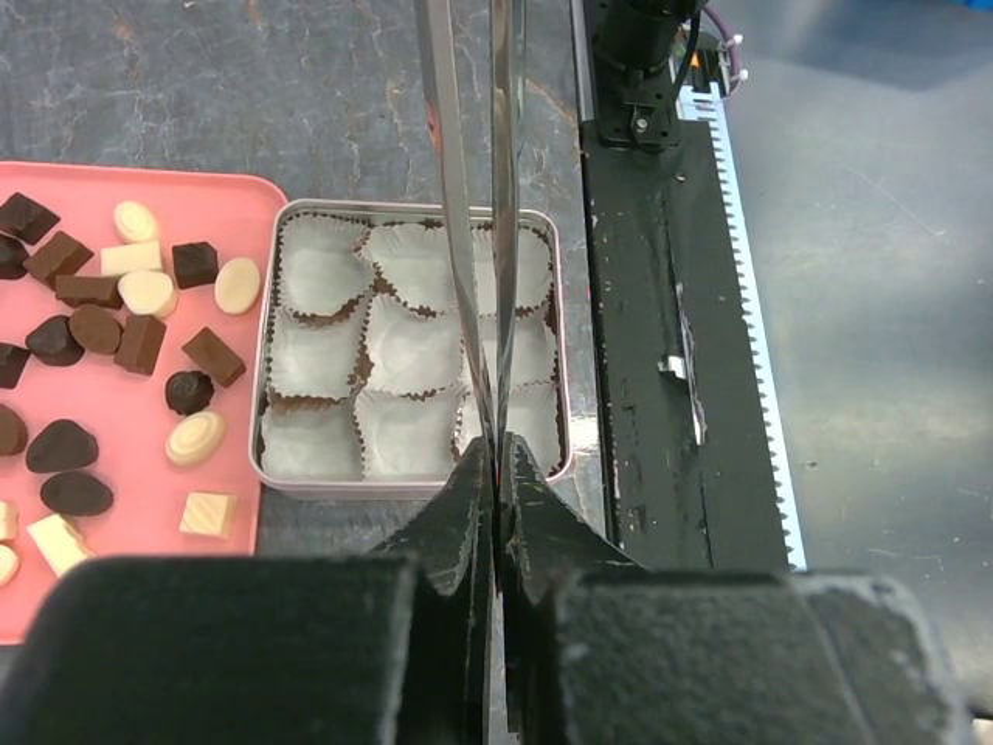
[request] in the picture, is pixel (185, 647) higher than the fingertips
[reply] No.
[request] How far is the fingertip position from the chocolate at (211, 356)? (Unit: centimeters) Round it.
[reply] Roughly 30 cm.
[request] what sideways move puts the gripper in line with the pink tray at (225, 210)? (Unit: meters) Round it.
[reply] 0.20 m left, more or less.
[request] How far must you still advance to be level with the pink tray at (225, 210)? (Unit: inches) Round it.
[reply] 11 in or so.
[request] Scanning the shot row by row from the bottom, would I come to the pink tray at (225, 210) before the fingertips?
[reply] No.
